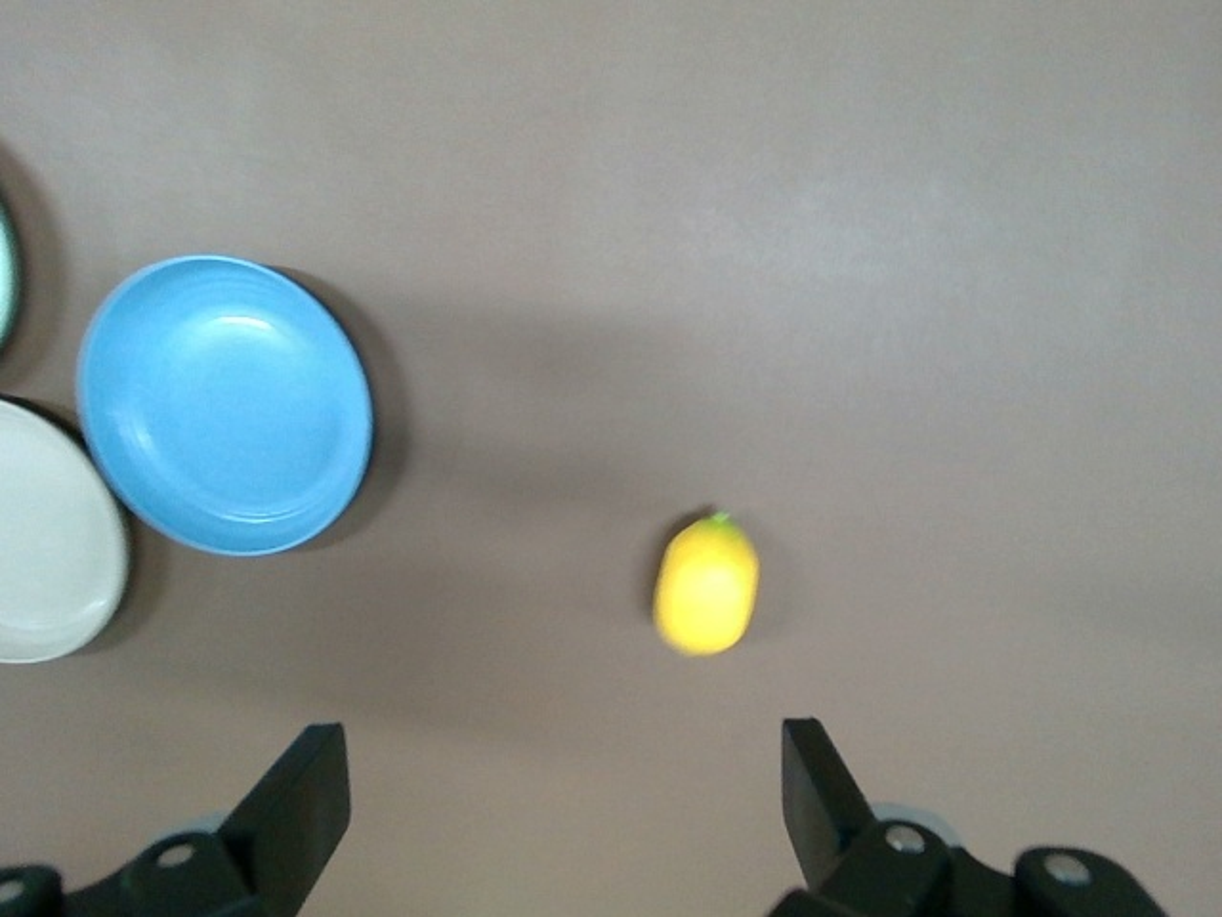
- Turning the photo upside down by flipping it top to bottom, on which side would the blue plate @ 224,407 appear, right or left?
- left
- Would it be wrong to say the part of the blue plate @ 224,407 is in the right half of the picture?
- yes
